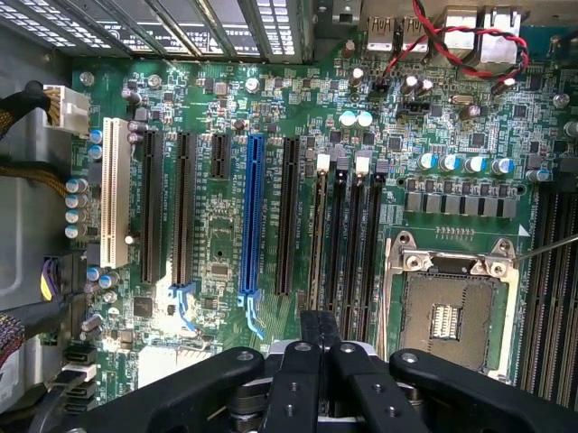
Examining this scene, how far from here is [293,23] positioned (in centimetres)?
15.3

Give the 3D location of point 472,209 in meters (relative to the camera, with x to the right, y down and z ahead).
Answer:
(0.102, -0.006, 0.195)

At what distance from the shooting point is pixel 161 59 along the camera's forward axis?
20.6 centimetres

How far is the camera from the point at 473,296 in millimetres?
203

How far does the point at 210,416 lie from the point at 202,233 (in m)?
0.132

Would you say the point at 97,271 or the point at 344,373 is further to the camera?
the point at 97,271

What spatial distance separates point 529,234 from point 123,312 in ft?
0.805

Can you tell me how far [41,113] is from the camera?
195 mm

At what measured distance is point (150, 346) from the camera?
21.8cm

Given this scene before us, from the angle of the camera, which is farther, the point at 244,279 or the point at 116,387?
the point at 116,387

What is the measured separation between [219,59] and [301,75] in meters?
0.048

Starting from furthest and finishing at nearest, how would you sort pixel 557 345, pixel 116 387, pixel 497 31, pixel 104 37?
1. pixel 116 387
2. pixel 557 345
3. pixel 104 37
4. pixel 497 31

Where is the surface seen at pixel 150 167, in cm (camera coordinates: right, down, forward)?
(-7.9, -3.1, 20.3)

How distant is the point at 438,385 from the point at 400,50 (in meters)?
0.167

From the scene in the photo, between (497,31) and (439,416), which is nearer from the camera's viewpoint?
(439,416)

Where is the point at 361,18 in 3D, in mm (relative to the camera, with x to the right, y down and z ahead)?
(38, -104, 180)

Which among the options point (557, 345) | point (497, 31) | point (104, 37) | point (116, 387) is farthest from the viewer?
point (116, 387)

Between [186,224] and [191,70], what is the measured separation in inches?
3.50

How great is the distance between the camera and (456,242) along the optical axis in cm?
20.2

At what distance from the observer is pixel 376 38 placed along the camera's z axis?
0.181 meters

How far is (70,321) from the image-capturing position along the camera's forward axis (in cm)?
20.8

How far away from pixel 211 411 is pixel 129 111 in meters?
0.179

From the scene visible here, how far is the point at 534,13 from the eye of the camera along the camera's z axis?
16.8cm
